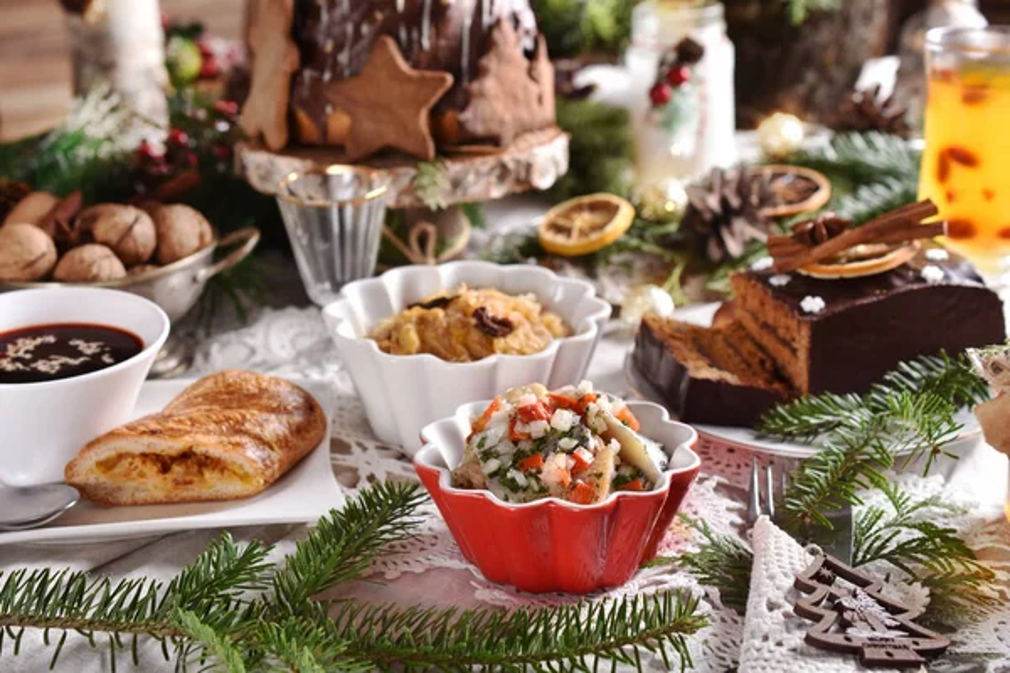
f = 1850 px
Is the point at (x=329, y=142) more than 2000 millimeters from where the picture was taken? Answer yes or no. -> no
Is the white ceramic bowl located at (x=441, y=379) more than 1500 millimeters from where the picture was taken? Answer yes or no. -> no
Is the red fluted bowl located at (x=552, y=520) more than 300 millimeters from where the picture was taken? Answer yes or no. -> yes
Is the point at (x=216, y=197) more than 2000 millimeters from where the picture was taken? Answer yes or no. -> no
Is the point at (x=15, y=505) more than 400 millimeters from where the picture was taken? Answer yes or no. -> yes
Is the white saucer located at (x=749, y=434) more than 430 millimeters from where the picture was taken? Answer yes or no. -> yes
